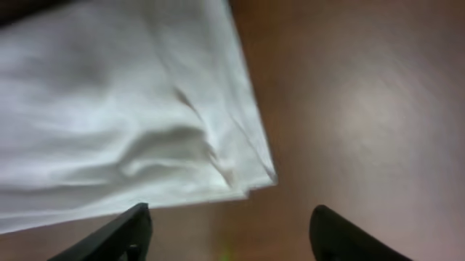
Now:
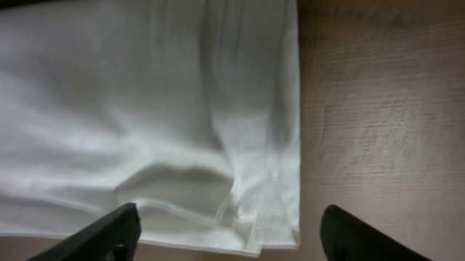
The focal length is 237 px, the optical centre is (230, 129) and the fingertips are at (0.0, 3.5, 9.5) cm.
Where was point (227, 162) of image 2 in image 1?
[198, 118]
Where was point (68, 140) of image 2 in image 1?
[70, 125]
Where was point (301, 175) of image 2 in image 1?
[261, 119]
